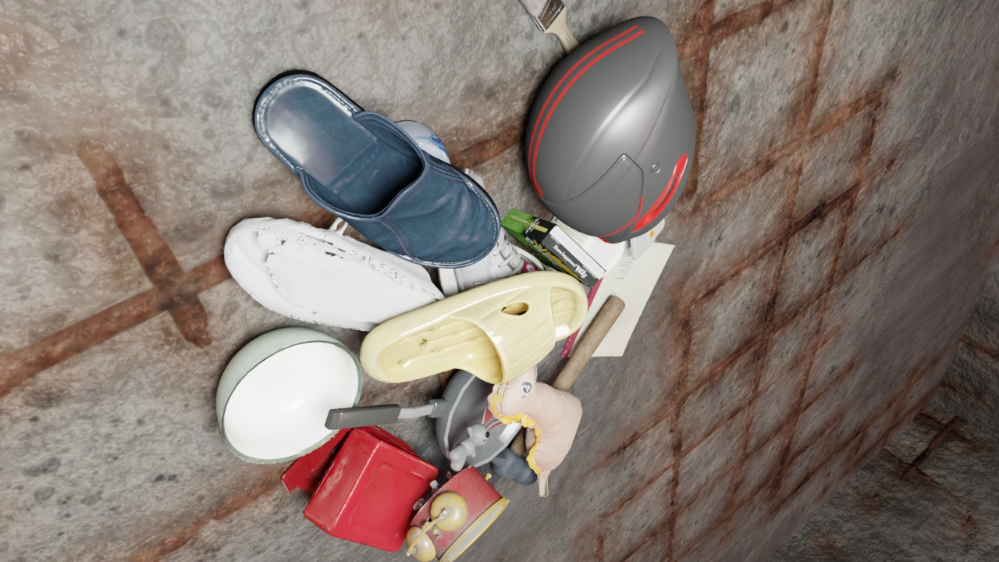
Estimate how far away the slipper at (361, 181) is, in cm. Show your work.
Edge pixels: (258, 95), (488, 255)
Actual span across the view ~ 25.6 cm
Span in the image = sqrt((488 - 258)**2 + (255 - 95)**2) = 280 px
Focal length ~ 720 px
Depth = focal length * actual span / span in the image = 720 * 25.6 / 280 = 65.8 cm
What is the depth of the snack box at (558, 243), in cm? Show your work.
Edge pixels: (510, 210), (596, 284)
Actual span across the view ~ 13.2 cm
Span in the image = sqrt((596 - 510)**2 + (284 - 210)**2) = 113 px
Depth = focal length * actual span / span in the image = 720 * 13.2 / 113 = 84.1 cm
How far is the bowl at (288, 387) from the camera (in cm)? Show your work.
Edge pixels: (216, 394), (360, 394)
Actual span across the view ~ 15.3 cm
Span in the image = 360 - 216 = 144 px
Depth = focal length * actual span / span in the image = 720 * 15.3 / 144 = 76.5 cm
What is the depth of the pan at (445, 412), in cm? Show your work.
Edge pixels: (331, 410), (498, 455)
Actual span across the view ~ 21.4 cm
Span in the image = sqrt((498 - 331)**2 + (455 - 410)**2) = 173 px
Depth = focal length * actual span / span in the image = 720 * 21.4 / 173 = 89.1 cm
